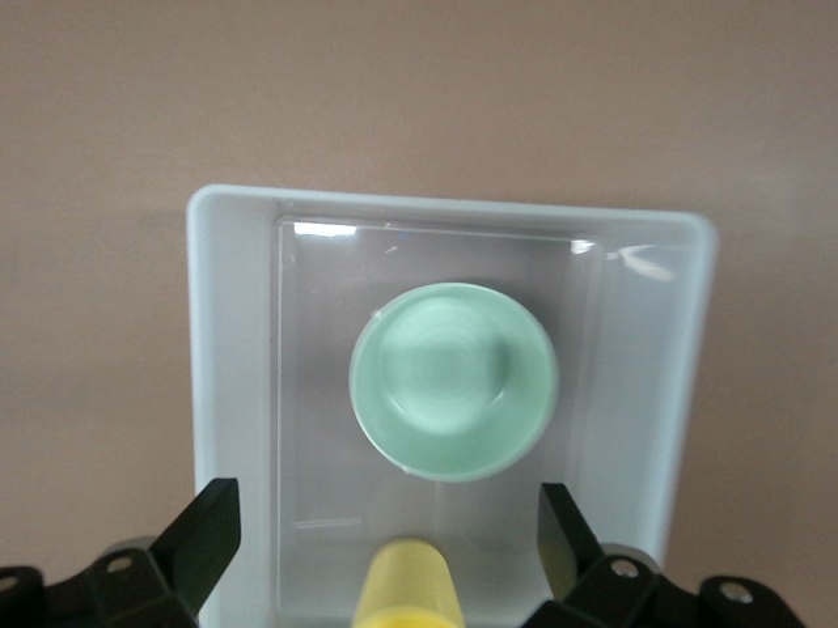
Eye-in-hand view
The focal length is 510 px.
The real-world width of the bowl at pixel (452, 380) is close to 5.0 in.
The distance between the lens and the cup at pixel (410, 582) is 12.4 in.
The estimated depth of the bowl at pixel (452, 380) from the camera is 13.7 in.
